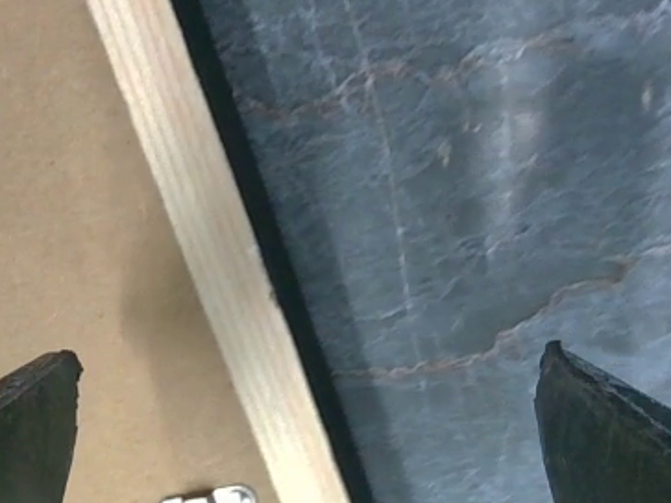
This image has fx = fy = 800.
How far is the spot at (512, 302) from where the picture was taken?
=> roughly 169 mm
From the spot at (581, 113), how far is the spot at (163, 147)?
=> roughly 80 mm
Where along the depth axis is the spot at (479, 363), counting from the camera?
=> roughly 173 mm
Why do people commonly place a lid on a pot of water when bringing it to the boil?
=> A lid keeps heat and steam inside, so the water boils sooner.
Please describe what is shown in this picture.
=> A pale, dark-edged strip runs diagonally between a plain brown board and a blue-grey, stone-like surface with rusty veins, with a shiny metal piece at the bottom edge and dark gripper fingers at both sides.
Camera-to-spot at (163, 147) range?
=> roughly 148 mm
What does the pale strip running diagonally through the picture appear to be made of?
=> Light-coloured wood.
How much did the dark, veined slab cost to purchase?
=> The photo does not show what the slab cost, so this cannot be determined.
